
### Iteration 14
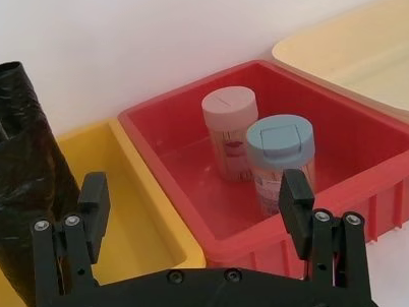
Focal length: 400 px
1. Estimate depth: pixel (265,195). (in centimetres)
32.8

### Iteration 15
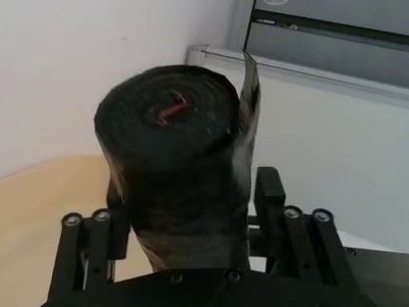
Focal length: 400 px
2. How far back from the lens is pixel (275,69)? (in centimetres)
85.7
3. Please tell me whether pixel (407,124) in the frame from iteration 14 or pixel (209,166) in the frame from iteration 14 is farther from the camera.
pixel (209,166) in the frame from iteration 14
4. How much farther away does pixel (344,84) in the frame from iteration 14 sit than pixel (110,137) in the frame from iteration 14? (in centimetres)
12.3
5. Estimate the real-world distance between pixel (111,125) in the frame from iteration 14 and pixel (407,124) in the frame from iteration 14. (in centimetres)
27.2
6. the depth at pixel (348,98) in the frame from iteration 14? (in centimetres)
36.9
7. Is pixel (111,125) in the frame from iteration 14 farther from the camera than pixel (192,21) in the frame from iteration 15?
no
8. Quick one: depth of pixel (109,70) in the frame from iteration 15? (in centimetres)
58.1
